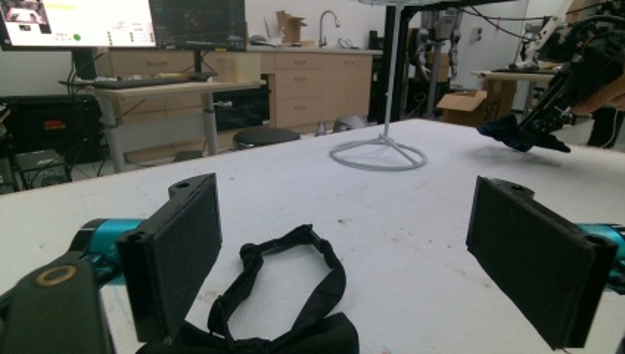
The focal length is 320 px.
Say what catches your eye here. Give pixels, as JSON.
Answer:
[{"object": "black bow tie", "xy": [291, 294]}]

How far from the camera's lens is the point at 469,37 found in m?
3.669

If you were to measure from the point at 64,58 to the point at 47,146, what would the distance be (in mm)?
756

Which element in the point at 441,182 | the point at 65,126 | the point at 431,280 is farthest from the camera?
the point at 65,126

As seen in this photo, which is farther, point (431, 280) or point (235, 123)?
point (235, 123)

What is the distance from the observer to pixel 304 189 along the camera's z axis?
347mm

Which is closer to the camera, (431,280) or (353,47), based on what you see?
(431,280)

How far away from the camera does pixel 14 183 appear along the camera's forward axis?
1.141m

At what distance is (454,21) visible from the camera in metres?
3.114

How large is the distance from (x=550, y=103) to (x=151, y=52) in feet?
7.978

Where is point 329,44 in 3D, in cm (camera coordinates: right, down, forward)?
(18.0, -141.7, 343.0)

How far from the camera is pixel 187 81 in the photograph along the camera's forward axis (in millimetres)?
1602

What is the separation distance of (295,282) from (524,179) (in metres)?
0.335

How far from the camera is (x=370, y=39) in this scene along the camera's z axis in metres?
3.671

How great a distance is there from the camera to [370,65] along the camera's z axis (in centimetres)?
347.2

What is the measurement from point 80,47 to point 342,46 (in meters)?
2.670

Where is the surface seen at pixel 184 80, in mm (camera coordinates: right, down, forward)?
(-632, -478, 1579)

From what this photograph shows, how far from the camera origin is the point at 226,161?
43.3cm
